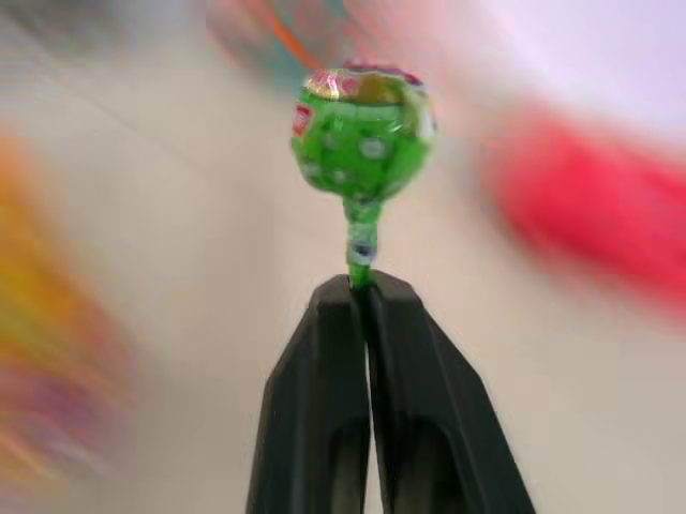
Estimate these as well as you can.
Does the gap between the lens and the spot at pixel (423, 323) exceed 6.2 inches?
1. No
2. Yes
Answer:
1
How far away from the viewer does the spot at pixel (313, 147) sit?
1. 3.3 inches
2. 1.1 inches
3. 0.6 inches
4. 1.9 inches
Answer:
1
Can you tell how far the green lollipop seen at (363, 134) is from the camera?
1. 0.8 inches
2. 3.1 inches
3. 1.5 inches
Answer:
2
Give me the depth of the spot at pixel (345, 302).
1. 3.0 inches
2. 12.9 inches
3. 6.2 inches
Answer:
1
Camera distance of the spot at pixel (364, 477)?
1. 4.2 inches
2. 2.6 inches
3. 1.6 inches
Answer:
2
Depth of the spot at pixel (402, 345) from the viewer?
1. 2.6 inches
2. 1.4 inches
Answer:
1
